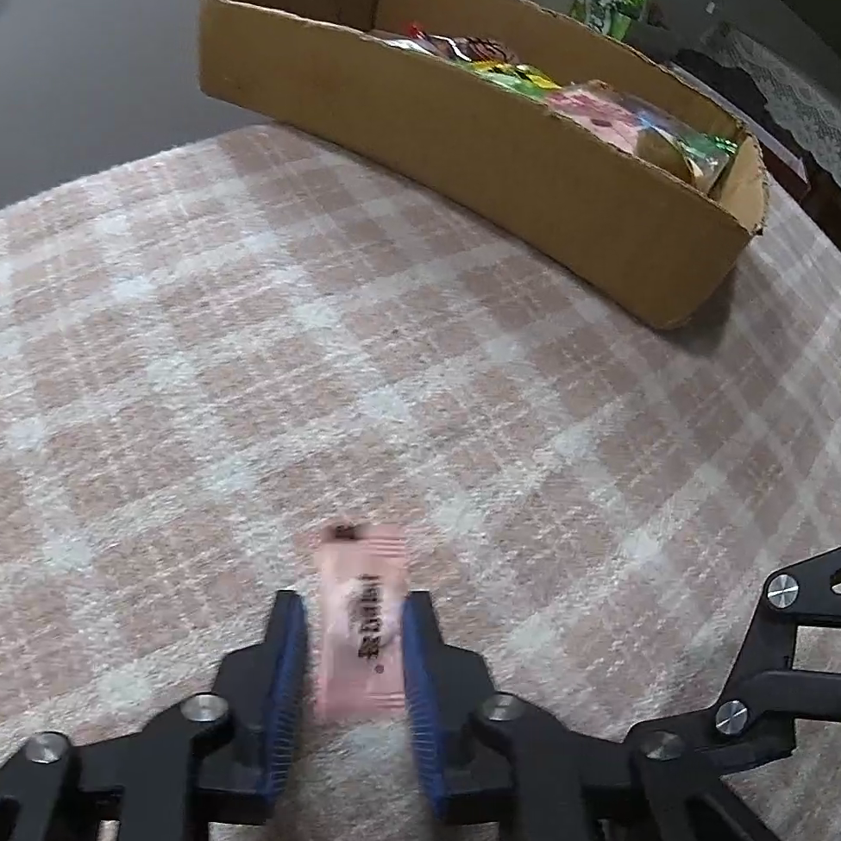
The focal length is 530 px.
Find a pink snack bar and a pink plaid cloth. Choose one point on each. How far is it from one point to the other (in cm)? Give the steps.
Pink snack bar: pixel (360, 561), depth ≈ 13.3 cm
Pink plaid cloth: pixel (40, 479), depth ≈ 12.9 cm
Difference across the image ≈ 9.1 cm
Depth difference = 13.3 − 12.9 = 0.4 cm
Total distance = √(difference across the image² + depth difference²) = √(9.1² + 0.4²) = 9.1 cm
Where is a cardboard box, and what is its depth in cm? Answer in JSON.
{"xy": [288, 47], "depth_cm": 16.1}
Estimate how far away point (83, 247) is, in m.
0.163
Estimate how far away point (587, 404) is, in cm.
16.4
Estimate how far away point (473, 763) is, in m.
0.071
